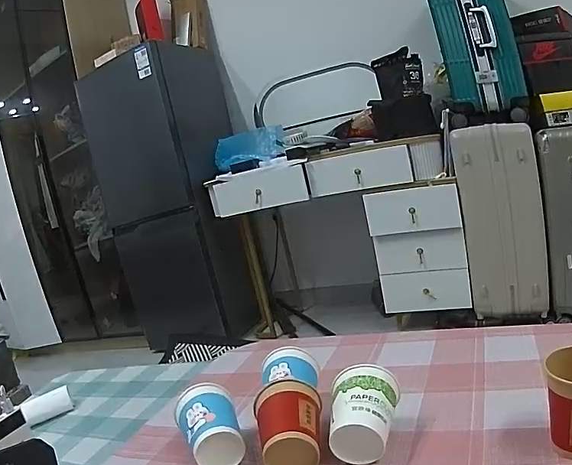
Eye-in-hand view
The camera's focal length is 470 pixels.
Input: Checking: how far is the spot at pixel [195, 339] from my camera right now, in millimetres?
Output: ~2313 millimetres
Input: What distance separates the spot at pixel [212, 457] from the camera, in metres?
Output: ~0.442 metres
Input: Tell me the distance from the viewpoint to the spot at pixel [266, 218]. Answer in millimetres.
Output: ~2597 millimetres
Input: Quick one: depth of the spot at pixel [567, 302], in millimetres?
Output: ~1600 millimetres
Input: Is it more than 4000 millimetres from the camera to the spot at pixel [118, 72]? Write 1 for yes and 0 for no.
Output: 0
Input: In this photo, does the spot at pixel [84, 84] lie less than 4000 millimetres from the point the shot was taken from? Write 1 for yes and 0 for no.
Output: 1
